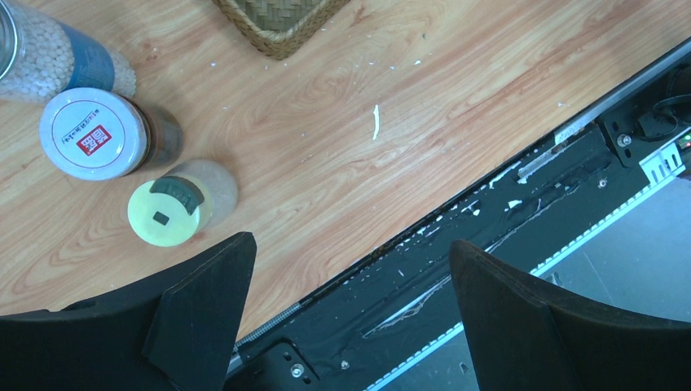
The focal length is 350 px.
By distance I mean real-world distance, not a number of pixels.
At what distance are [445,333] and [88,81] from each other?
403 millimetres

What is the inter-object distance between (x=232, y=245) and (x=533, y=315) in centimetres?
9.7

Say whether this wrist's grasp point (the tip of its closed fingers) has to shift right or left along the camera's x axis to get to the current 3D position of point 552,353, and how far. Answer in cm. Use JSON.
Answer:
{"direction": "right", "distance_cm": 4.1}

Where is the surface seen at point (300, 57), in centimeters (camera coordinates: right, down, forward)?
(-4.9, -13.4, 33.2)

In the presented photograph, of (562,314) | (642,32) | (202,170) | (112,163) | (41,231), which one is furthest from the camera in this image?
(642,32)

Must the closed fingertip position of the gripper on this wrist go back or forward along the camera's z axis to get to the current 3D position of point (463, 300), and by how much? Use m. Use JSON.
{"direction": "back", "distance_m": 0.022}

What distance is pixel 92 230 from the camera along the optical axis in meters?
0.328

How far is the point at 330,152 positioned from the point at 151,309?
0.282m

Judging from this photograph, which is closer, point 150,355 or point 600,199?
point 150,355

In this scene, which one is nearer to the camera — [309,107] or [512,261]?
[309,107]

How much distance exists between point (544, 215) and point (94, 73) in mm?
438

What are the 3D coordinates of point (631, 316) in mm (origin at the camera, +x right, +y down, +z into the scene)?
(56, 24, 70)

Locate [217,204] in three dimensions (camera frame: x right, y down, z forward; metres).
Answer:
(-0.109, 0.005, 0.285)

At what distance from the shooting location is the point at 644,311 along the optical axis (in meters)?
0.432

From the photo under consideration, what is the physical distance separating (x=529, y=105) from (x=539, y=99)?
0.014 metres

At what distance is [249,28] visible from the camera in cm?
27.3

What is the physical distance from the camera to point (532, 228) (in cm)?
39.1

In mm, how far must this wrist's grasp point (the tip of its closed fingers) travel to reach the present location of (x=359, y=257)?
225

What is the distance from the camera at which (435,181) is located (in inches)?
14.51

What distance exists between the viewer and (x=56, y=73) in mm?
217

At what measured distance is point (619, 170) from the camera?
0.393 meters

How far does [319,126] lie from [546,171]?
0.831ft

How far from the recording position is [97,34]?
0.305 m

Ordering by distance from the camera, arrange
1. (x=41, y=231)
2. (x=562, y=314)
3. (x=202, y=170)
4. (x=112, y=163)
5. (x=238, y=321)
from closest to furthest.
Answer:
(x=562, y=314) → (x=238, y=321) → (x=112, y=163) → (x=202, y=170) → (x=41, y=231)

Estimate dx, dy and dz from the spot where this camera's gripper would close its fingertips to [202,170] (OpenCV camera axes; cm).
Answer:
(-12.5, -4.3, 14.7)

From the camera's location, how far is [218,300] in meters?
0.112

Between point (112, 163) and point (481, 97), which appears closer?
point (112, 163)
